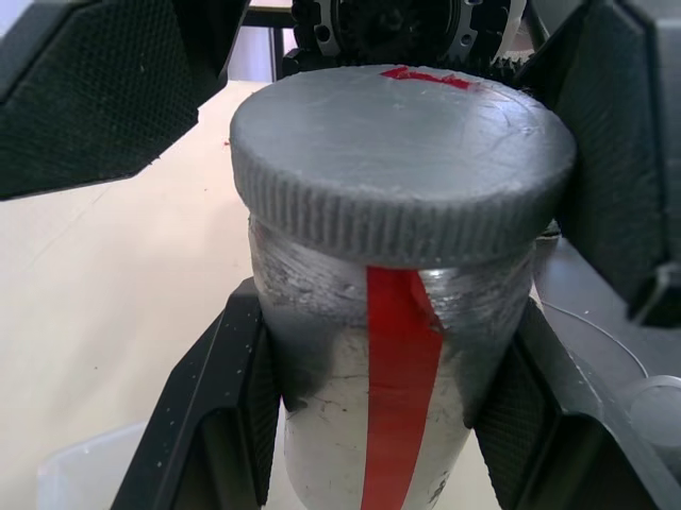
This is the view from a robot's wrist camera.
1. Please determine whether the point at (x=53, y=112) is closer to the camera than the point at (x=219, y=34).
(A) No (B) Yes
(B)
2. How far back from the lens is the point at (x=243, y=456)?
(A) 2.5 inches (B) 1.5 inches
(A)
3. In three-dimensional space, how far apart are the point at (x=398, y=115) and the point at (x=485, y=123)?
0.5 inches
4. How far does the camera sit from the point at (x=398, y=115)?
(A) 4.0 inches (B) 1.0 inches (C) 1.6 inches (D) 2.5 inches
(D)
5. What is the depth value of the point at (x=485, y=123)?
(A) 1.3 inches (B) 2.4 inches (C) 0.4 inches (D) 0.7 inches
(B)
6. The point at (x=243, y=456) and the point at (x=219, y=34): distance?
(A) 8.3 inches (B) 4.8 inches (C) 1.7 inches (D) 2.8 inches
(D)
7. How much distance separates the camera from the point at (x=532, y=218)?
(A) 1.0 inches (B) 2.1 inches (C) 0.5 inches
(B)
